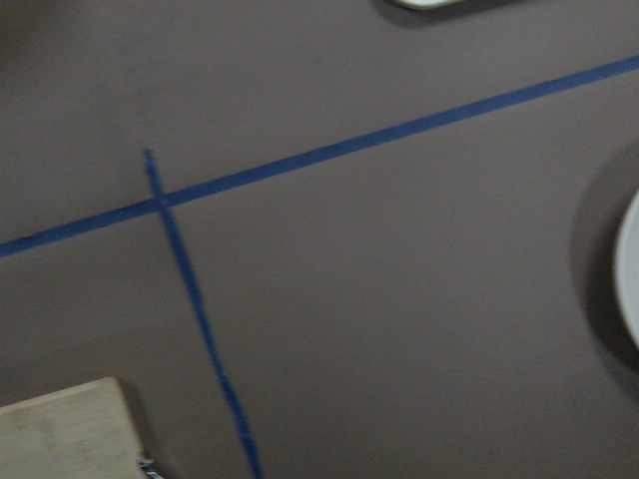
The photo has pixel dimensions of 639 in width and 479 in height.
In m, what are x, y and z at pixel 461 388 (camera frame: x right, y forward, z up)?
(0.107, 0.352, -0.111)

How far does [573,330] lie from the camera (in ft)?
1.155

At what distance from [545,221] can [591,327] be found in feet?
0.291

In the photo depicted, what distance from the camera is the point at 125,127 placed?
34.3cm

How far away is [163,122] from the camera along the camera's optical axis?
0.344 meters

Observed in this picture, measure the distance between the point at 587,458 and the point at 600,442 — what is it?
1.6 centimetres

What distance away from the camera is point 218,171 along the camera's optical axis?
0.345 meters

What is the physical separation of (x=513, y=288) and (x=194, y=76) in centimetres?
28.7

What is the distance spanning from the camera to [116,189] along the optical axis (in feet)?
1.126

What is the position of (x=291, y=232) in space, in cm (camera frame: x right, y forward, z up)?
(-2.2, 34.8, 0.8)

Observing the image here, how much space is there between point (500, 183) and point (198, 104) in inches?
9.19

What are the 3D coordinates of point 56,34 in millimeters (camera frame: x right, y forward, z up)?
(-194, 340, 153)

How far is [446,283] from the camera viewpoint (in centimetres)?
35.1

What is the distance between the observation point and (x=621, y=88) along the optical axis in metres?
0.350

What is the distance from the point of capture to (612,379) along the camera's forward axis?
35.3 centimetres

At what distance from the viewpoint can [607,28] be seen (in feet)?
1.145

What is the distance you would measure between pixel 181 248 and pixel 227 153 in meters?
0.079

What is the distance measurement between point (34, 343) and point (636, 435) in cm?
46.2
